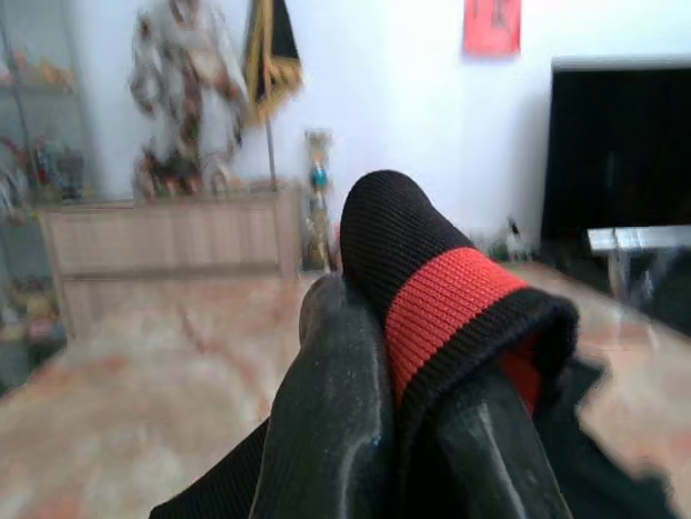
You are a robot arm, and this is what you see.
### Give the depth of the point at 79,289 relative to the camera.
111.5 centimeters

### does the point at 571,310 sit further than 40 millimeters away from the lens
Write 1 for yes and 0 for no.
1

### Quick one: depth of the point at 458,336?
6.0 centimeters

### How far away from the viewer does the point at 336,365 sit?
6.1 centimeters

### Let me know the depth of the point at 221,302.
77.8 centimeters

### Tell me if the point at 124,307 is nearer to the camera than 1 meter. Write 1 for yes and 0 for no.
1

